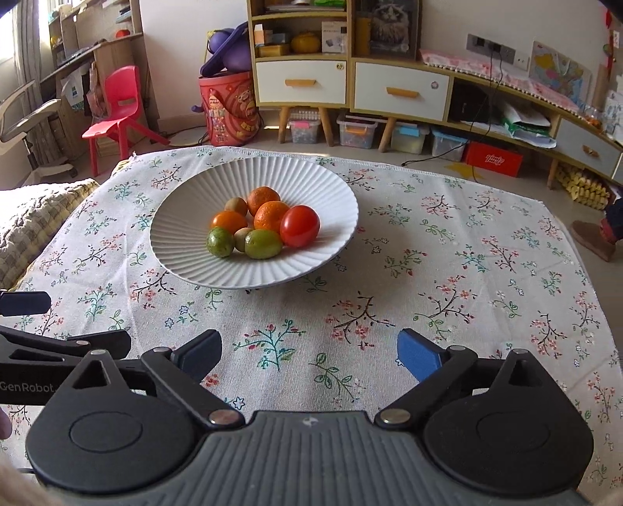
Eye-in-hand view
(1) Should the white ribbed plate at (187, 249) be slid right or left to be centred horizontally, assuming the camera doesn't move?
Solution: Right
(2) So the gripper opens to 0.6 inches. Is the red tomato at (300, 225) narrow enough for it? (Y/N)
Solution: N
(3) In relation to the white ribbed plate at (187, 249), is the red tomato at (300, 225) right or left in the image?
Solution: Right
